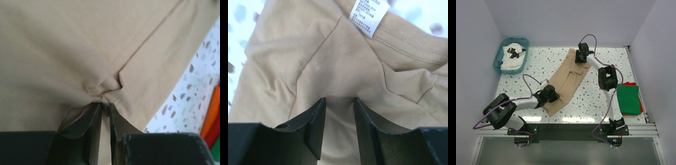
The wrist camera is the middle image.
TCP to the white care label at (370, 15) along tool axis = 5.4 cm
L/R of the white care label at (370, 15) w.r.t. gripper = Right
